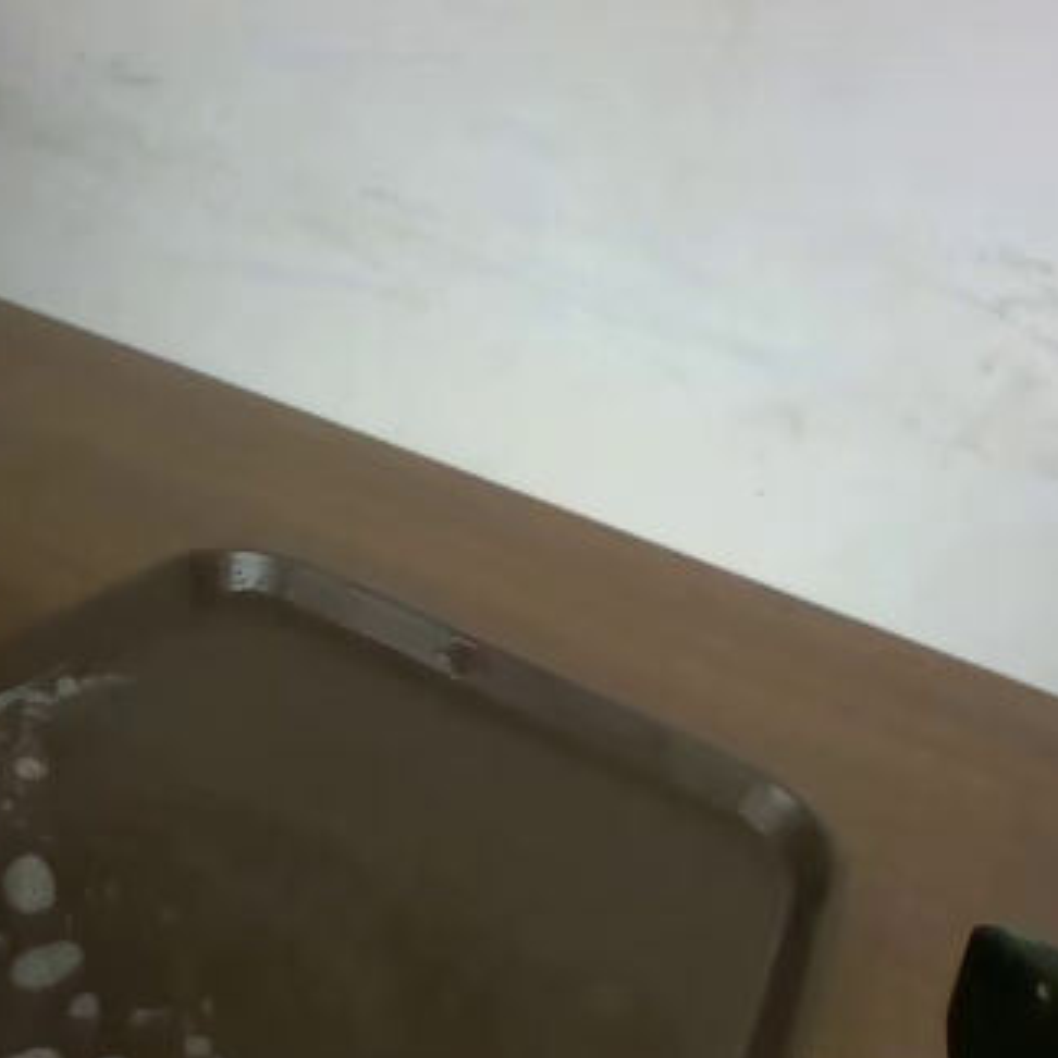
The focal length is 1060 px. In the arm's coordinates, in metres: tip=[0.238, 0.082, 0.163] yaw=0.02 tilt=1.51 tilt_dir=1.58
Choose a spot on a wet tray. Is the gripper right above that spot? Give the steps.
Wet tray: at (367, 912)
Where the gripper would land: below the image
Offset right in the image ~ 0.012 m
Offset up in the image ~ 0.177 m
Image right, in the arm's axes = (cos(yaw), sin(yaw)) = (cos(0.02), sin(0.02)) = (1.000, 0.020)
Image up, in the arm's axes = (-sin(yaw), cos(yaw)) = (-0.020, 1.000)
Move = offset right * image right + offset up * image up = 0.012 * (1.000, 0.020) + 0.177 * (-0.020, 1.000) = (0.008, 0.177) m
New position = tip + move = (0.238, 0.082) + (0.008, 0.177) = (0.246, 0.259) m
Length of the move = sqrt(0.008**2 + 0.177**2) = 0.177 m
Lined up (within 0.02 m)? 0.177 >= 0.02, so no
